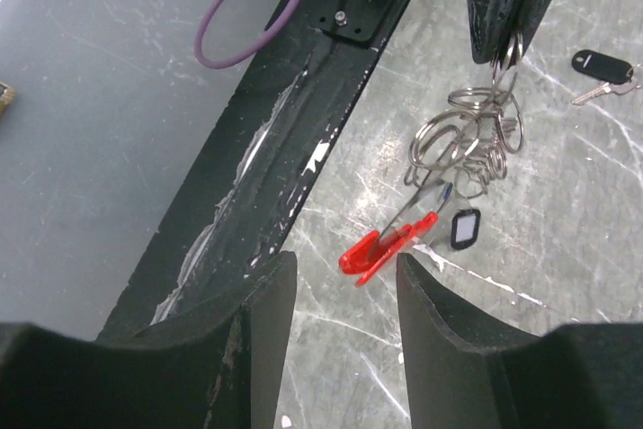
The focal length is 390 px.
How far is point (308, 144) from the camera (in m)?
0.366
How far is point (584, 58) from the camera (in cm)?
33.7
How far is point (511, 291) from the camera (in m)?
0.304
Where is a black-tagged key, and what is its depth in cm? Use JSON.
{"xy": [596, 65], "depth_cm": 33.3}
